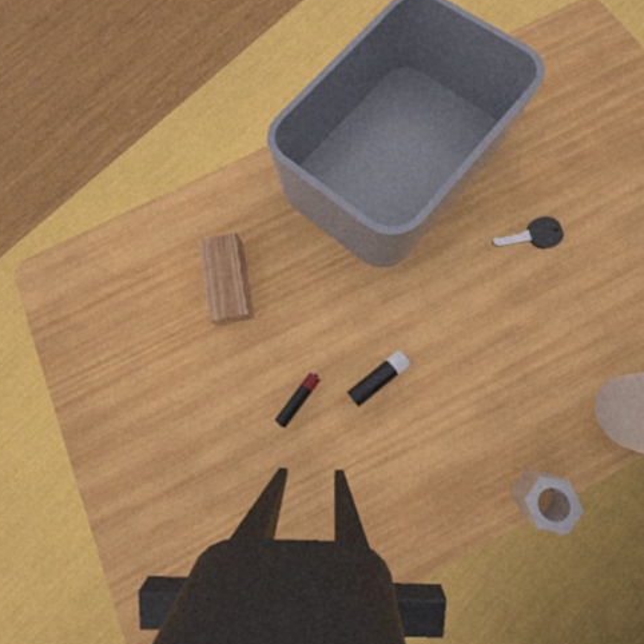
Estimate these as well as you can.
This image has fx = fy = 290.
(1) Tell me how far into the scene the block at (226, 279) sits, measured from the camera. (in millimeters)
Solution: About 231 mm.
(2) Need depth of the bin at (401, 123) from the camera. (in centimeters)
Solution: About 26.5 cm.
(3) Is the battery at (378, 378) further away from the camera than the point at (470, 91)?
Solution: No.
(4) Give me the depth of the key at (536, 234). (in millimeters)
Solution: About 231 mm.
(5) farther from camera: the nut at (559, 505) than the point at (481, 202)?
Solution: No.
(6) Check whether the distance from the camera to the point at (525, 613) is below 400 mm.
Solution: Yes.
